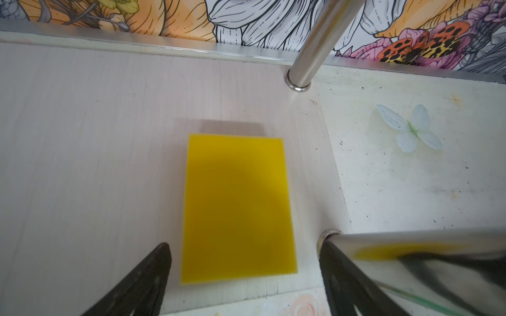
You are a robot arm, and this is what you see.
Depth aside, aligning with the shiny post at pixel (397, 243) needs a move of three inches to the right and zero inches up.
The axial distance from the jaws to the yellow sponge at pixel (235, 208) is one inch.
